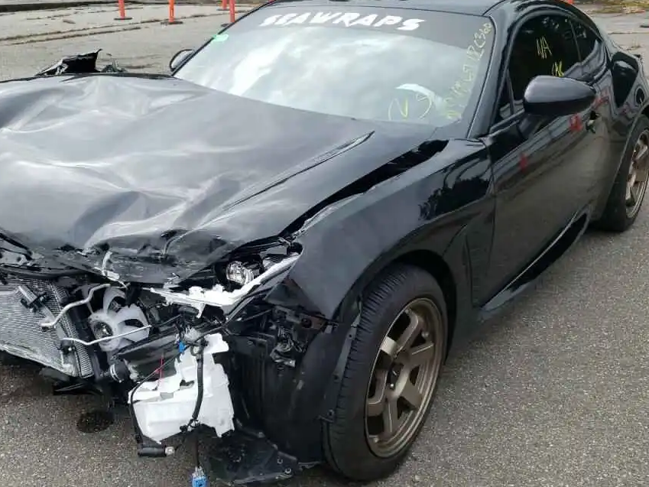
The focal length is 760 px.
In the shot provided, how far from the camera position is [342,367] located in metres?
2.36

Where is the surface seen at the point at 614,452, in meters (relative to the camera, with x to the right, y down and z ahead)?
(1.07, 0.78, 2.93)

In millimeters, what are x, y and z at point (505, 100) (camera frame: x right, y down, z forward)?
(778, -617, 3369)

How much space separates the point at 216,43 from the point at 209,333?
2362mm

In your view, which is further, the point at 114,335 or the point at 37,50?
the point at 37,50

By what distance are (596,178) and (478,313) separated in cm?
163

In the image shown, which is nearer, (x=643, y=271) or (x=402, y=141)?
(x=402, y=141)

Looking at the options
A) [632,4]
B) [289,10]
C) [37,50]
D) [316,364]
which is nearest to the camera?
[316,364]

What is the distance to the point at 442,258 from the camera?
278 cm

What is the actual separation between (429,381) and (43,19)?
50.6 ft

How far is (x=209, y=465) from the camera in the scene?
106 inches

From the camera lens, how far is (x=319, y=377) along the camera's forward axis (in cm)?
231

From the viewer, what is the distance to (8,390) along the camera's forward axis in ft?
10.2

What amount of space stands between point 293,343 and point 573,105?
1760mm

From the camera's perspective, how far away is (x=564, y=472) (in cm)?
281

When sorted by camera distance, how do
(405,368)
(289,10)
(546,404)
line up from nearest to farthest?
(405,368)
(546,404)
(289,10)

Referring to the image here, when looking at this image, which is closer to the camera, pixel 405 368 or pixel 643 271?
pixel 405 368

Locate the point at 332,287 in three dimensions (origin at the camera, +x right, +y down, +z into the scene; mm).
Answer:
(21, 127, 2235)

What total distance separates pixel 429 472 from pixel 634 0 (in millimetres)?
21638

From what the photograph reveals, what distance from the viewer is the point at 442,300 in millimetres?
2821

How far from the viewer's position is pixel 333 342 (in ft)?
7.62

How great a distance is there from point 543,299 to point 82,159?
2.57 meters

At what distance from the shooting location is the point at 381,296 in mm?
2475
